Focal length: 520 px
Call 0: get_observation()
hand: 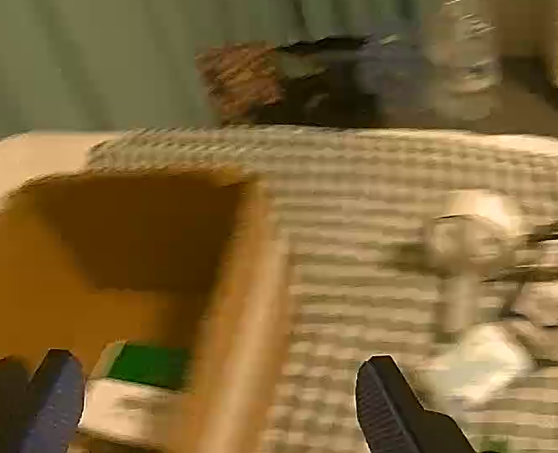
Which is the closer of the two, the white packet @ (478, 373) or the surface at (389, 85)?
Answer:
white packet @ (478, 373)
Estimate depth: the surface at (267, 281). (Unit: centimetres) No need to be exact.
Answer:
33
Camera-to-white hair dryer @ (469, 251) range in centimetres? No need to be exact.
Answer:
42
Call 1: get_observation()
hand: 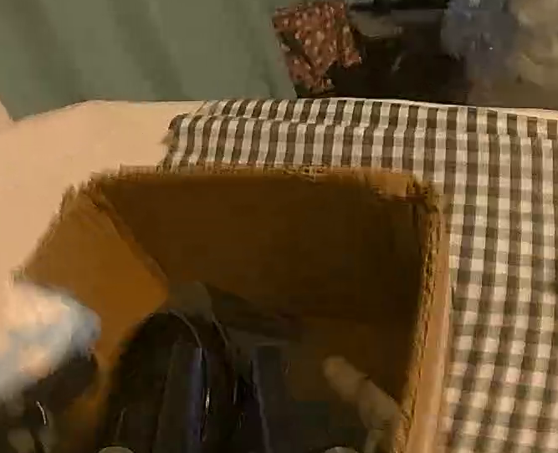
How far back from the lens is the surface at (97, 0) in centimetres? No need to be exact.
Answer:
86
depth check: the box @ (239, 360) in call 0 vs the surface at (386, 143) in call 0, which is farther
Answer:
surface at (386, 143) in call 0
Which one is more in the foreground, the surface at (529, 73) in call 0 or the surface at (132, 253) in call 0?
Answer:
surface at (132, 253) in call 0
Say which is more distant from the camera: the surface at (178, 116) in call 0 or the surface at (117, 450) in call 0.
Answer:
surface at (178, 116) in call 0
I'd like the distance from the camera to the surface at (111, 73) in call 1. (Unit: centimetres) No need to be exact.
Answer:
93
